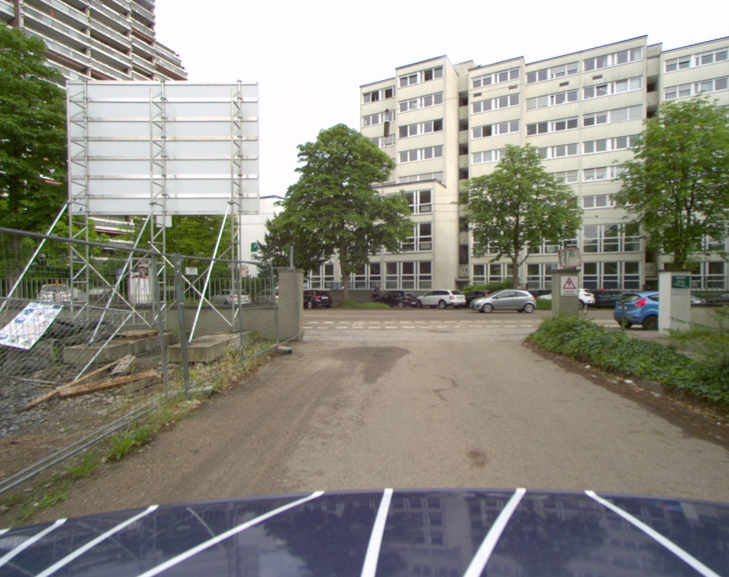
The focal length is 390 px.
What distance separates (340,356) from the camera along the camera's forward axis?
9292mm

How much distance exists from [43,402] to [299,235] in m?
27.3

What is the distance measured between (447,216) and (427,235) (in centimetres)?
584

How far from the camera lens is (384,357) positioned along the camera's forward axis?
8.94 meters

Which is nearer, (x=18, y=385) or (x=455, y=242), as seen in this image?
(x=18, y=385)

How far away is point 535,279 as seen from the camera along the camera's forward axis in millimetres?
40899

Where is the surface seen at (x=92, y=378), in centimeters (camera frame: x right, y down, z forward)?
(-485, 162, 739)

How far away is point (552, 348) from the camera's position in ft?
26.9

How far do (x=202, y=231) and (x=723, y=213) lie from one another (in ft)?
137

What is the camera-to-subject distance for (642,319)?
1329cm

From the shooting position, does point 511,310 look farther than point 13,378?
Yes

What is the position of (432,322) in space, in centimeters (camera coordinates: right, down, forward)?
(329, 161, 1814)

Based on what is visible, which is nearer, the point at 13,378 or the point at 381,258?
the point at 13,378

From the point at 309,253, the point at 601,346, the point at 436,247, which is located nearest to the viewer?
the point at 601,346

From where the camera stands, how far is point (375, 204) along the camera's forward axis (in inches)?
1158

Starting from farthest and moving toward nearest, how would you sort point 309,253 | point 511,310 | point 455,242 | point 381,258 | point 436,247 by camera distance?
1. point 455,242
2. point 381,258
3. point 436,247
4. point 309,253
5. point 511,310

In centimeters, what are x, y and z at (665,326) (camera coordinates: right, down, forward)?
(827, 103, 1016)

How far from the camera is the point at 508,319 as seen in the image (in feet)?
62.2

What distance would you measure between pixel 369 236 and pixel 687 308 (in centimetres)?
2490

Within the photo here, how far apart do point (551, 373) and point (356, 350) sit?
4.63 metres

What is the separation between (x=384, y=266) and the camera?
39.7m

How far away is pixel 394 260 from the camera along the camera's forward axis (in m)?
39.6

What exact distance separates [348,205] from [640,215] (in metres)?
24.9
